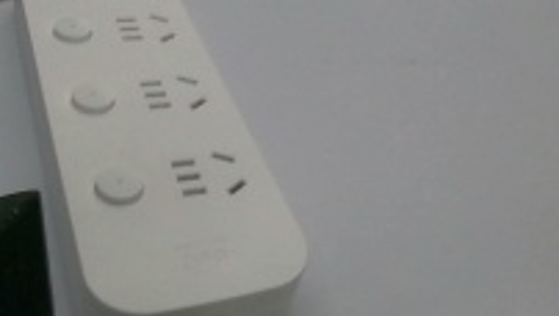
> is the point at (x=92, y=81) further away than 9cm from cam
yes
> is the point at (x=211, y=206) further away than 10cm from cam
yes
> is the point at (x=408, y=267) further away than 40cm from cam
no
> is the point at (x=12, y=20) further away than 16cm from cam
yes
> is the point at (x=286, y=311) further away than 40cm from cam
no
